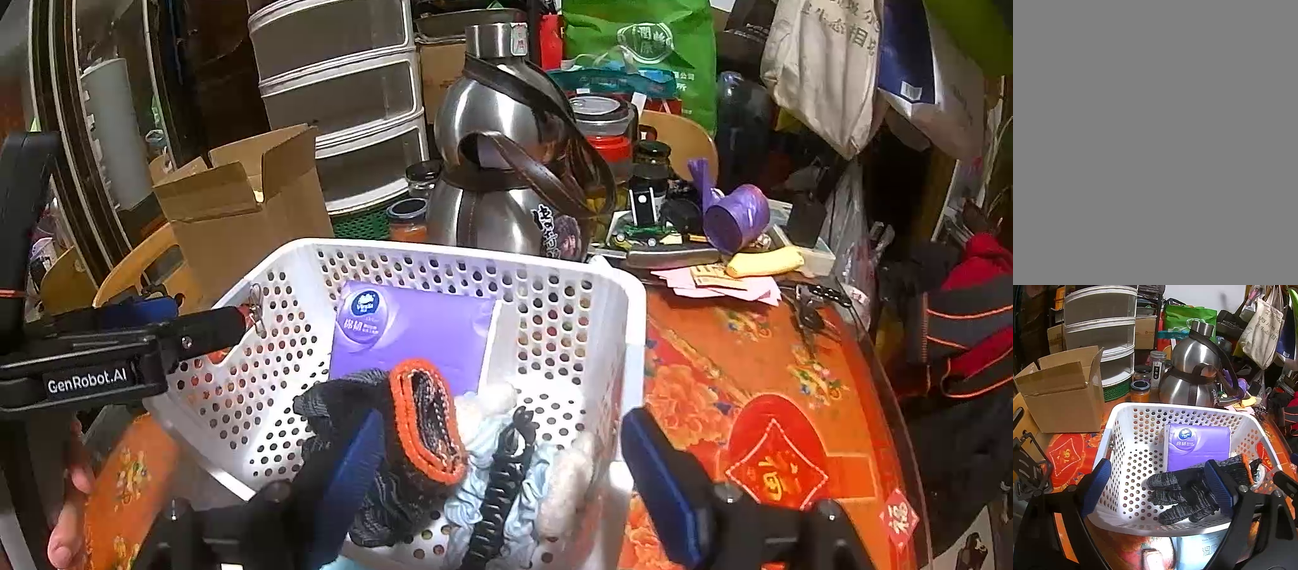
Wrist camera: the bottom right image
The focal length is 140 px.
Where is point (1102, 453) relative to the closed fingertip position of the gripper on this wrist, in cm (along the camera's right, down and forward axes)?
(-7.2, 0.3, 3.4)

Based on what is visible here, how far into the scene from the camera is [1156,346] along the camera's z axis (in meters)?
0.762

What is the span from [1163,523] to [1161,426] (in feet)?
0.635

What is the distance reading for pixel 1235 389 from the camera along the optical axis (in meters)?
0.273

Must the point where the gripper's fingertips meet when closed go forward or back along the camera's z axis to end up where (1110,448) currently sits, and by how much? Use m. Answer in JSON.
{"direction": "forward", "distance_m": 0.065}

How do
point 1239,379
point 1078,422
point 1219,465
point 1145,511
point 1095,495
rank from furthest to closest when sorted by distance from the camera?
1. point 1239,379
2. point 1078,422
3. point 1145,511
4. point 1219,465
5. point 1095,495

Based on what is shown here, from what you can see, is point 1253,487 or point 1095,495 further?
point 1253,487

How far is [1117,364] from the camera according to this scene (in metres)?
0.376

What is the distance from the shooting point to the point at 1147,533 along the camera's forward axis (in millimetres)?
105

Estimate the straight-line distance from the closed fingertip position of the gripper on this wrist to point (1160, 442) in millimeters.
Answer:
180

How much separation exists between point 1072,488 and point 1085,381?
0.220 m

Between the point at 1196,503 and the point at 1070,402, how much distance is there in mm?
324

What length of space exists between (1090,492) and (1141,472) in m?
0.205

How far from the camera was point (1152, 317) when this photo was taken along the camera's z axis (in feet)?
1.892

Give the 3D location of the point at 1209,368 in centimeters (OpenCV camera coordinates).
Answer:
(11.8, -12.7, 25.6)

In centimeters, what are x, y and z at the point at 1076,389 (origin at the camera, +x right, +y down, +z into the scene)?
(-16.4, -7.7, 23.6)

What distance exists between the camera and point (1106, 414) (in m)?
0.394

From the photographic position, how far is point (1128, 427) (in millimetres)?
271

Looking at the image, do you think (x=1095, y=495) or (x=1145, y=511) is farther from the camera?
(x=1145, y=511)

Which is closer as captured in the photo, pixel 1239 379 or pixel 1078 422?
pixel 1078 422

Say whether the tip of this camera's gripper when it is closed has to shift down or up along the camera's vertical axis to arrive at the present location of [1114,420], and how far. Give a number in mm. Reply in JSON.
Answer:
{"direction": "up", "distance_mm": 42}

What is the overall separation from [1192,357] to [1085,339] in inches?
11.27

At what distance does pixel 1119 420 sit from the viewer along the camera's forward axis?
235 millimetres

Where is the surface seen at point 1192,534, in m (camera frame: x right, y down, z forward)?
(0.038, 0.113, 0.105)

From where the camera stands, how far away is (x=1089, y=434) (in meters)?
0.336

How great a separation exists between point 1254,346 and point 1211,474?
79.1cm

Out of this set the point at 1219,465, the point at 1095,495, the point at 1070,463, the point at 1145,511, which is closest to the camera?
the point at 1095,495
